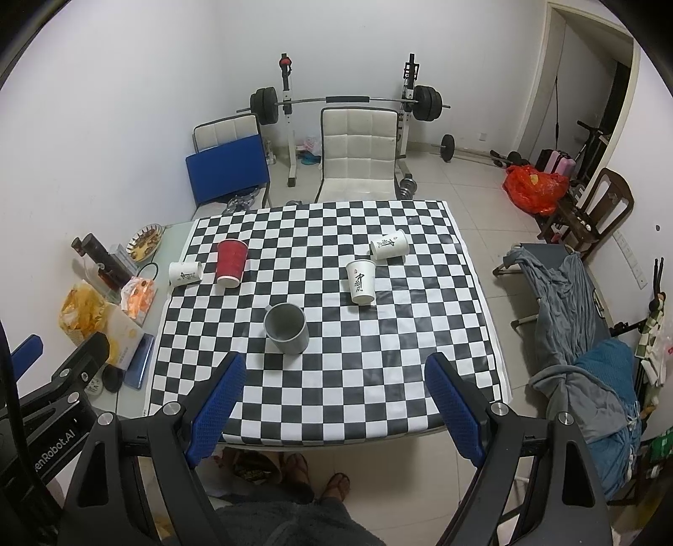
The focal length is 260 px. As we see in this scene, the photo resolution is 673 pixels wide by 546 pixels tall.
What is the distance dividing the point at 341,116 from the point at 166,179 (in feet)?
3.078

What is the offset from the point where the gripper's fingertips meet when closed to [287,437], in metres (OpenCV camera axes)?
(-0.101, 0.281, 0.338)

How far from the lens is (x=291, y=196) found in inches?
78.02

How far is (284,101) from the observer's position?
1676 mm

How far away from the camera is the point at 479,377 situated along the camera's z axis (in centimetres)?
51.8

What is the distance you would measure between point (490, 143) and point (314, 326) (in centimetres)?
300.6

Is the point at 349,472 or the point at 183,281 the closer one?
the point at 183,281

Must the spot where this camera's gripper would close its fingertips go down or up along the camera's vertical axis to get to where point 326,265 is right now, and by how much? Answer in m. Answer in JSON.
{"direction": "up", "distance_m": 0.089}

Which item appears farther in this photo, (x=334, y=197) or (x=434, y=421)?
(x=334, y=197)

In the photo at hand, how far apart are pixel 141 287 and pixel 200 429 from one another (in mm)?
762

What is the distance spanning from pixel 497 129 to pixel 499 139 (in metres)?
0.138

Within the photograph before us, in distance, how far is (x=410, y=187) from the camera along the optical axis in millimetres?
1888

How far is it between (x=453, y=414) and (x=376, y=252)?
603 mm

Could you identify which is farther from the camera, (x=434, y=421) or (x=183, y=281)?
(x=183, y=281)

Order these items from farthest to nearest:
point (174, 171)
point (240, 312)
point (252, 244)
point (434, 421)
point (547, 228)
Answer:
1. point (547, 228)
2. point (174, 171)
3. point (252, 244)
4. point (240, 312)
5. point (434, 421)

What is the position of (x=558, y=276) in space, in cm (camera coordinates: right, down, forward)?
(142.4, -5.1, 119.5)

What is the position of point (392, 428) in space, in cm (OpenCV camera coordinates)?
(11.9, 29.9, 47.4)

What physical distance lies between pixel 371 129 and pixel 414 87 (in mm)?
1020

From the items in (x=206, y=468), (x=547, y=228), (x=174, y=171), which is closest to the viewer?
(x=206, y=468)

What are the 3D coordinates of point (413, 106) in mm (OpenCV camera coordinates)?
(645, -1476, 1698)

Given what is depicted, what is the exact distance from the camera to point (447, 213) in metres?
0.808

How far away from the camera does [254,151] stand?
49.68 inches

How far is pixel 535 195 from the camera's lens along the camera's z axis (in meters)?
1.681

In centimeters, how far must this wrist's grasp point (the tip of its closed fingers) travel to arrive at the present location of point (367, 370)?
45.0

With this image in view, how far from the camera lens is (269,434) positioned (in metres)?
0.471

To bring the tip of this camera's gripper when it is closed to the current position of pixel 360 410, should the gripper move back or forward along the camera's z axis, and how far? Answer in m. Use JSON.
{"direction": "forward", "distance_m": 0.370}

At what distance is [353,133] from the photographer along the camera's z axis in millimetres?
1202
